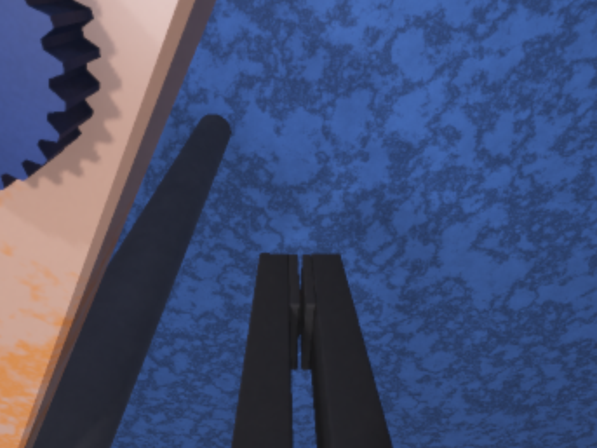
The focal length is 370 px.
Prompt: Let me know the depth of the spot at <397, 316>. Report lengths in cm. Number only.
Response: 138.9

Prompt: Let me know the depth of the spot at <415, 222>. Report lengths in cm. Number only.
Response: 116.2

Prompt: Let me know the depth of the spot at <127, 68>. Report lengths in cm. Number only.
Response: 6.6

